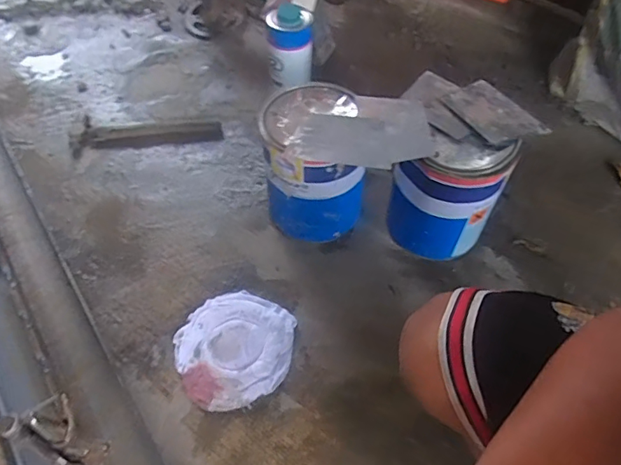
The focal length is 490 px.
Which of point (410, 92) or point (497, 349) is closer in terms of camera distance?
point (497, 349)

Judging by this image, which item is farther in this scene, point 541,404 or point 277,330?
point 277,330

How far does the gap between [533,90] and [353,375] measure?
73.9cm

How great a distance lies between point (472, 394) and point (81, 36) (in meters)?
1.147

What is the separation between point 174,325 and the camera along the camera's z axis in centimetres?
73.6

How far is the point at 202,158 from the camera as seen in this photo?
36.42 inches

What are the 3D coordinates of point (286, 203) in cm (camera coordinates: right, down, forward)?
(-3.7, -4.5, 76.2)

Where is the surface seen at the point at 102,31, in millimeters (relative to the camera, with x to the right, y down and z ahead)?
(-476, -461, 1121)

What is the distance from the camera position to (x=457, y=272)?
0.794 meters

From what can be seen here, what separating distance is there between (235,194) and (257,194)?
0.128 ft

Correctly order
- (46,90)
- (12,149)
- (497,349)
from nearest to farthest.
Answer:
(497,349) → (12,149) → (46,90)

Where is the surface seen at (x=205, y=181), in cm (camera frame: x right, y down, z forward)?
(-19.3, -9.3, 89.7)

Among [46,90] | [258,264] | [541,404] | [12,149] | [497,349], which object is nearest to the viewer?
[541,404]

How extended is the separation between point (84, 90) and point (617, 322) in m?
1.033

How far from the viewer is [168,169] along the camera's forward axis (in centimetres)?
90.6

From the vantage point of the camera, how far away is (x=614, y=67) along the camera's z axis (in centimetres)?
89.2

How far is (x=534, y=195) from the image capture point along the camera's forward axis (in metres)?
0.878

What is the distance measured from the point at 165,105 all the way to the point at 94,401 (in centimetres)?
60.0

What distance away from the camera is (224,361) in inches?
27.05

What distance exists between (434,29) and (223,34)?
1.614 feet

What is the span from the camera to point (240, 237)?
825 millimetres

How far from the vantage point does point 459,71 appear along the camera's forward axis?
3.644 feet

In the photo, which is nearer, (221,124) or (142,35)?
(221,124)
